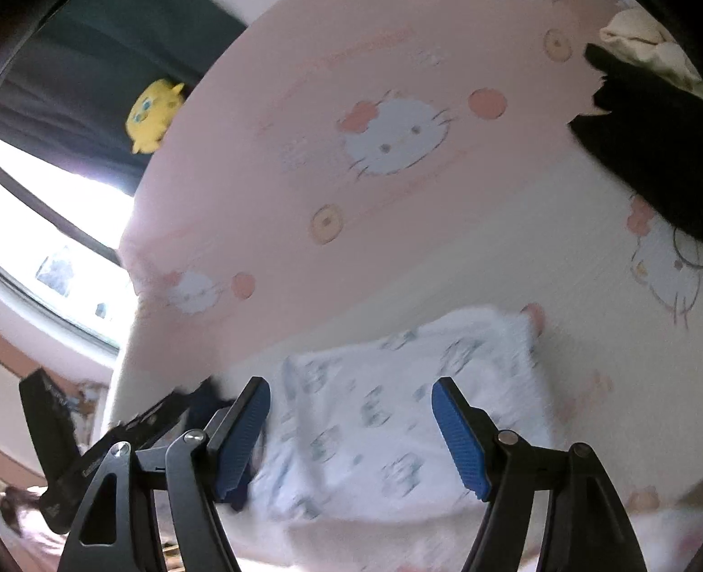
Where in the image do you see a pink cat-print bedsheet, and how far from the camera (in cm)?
[399, 209], 44.5 cm

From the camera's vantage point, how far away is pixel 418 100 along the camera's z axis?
16.05 inches

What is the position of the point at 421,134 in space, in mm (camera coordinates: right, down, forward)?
(121, -267, 429)

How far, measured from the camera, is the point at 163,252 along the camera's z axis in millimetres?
604

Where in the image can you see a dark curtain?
(82, 73)

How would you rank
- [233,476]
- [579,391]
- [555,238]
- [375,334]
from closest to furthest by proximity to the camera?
[233,476] → [579,391] → [555,238] → [375,334]

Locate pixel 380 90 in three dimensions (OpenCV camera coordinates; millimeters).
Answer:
(50, -349, 408)

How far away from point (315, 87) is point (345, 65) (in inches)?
2.69

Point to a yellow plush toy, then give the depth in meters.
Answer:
(152, 114), 0.426 meters

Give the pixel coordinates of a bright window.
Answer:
(46, 218)

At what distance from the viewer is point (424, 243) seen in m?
0.387

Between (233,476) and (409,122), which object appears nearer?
(233,476)

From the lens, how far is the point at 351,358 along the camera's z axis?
0.357 m

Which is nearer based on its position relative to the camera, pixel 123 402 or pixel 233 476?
pixel 233 476

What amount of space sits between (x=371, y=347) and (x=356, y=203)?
0.262 m

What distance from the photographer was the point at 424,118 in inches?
16.50

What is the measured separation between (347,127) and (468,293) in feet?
1.168

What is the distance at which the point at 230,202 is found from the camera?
1.739ft

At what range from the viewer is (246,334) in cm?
59.9

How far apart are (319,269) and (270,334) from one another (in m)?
0.166

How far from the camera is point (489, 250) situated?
12.19 inches
